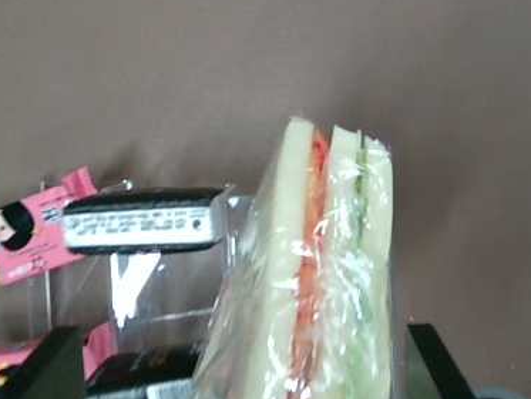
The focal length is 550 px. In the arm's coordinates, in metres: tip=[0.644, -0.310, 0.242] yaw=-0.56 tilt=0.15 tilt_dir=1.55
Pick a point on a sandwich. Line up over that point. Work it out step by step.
Sandwich: pixel (306, 342)
Going straight down, the gripper lands at: (259, 307)
Error right in the image ≈ 0.015 m
Error up in the image ≈ -0.011 m
Image right, in the arm's axes = (cos(yaw), sin(yaw)) = (cos(-0.56), sin(-0.56)) = (0.847, -0.531)
Image up, in the arm's axes = (-sin(yaw), cos(yaw)) = (0.531, 0.847)
Move = error right × image right + error up × image up = 0.015 × (0.847, -0.531) + (-0.011) × (0.531, 0.847) = (0.007, -0.017) m
Target = tip + move = (0.644, -0.310) + (0.007, -0.017) = (0.651, -0.327) m
Distance to move = √(0.007² + (-0.017)²) = 0.018 m
Lined up already (within 0.02 m)? 0.018 < 0.02, so yes
